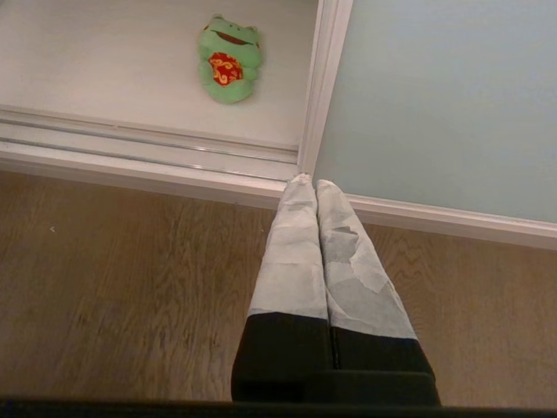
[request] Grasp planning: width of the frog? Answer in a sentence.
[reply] The frog has a width of 0.119 meters.
